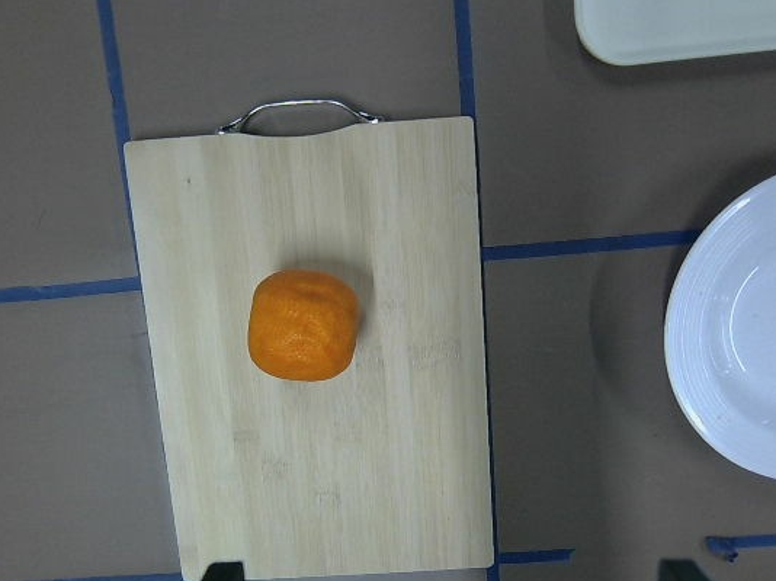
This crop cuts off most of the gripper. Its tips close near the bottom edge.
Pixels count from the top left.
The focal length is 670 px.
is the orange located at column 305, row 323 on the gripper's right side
No
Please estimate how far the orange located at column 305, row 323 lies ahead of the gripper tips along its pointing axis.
26.4cm
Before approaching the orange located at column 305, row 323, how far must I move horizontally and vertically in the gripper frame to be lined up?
Left by 6.7cm, up by 3.8cm
